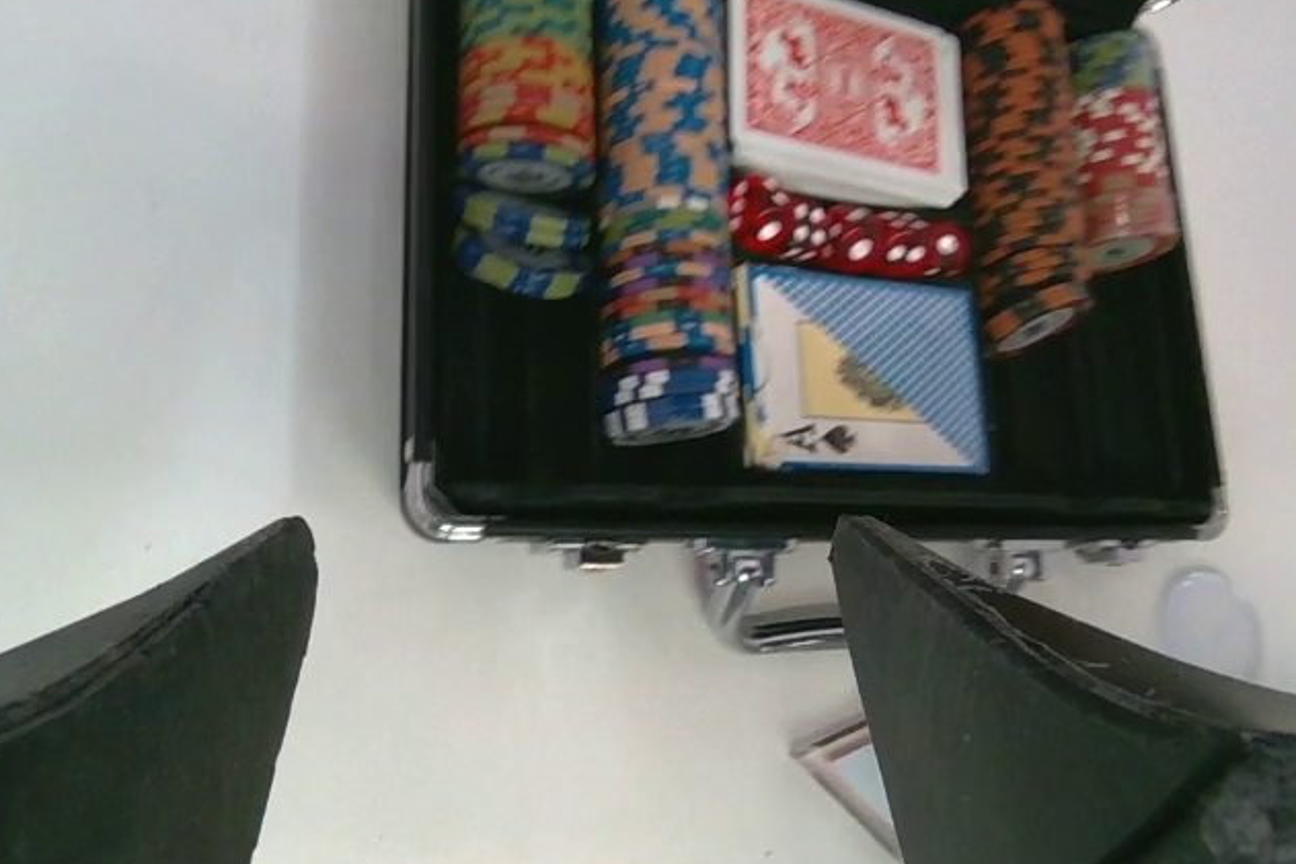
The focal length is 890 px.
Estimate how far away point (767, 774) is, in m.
0.283
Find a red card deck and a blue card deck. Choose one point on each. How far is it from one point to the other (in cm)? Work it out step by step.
Red card deck: at (847, 83), depth ≈ 30.1 cm
Blue card deck: at (865, 374), depth ≈ 28.5 cm
Gap across the image ≈ 10.1 cm
Depth gap = 30.1 - 28.5 = 1.6 cm
Total distance = √(gap across the image² + depth gap²) = √(10.1² + 1.6²) = 10.2 cm
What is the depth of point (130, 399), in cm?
24.0
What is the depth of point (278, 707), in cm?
13.0
